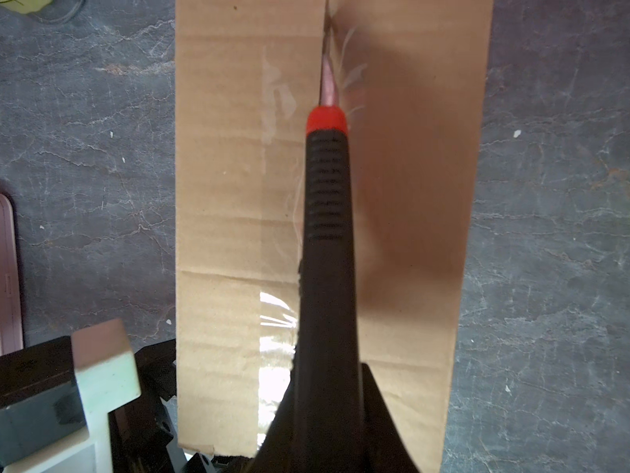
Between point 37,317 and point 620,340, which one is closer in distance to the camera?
point 620,340

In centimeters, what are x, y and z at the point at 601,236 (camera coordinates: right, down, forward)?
(27.7, 0.0, 24.3)

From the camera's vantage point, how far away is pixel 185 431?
141 millimetres

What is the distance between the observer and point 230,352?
0.426ft

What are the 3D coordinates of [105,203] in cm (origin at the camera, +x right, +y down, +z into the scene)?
(-24.3, -3.6, 32.1)

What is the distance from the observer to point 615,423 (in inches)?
10.39

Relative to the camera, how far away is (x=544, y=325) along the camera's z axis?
26.2 cm

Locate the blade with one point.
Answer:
[328, 87]

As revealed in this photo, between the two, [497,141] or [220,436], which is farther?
[497,141]

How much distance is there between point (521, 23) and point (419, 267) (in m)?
0.273

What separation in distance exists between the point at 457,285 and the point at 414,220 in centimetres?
3.0

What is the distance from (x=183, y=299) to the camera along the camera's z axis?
0.130 meters

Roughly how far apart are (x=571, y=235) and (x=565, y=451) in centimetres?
21.7

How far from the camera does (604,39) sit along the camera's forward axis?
221mm

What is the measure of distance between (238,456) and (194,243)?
0.361ft

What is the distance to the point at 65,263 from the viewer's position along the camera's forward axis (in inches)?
13.39

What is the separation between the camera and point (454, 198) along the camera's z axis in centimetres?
10.0

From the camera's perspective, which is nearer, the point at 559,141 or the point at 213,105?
the point at 213,105

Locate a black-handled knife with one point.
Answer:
(328,184)
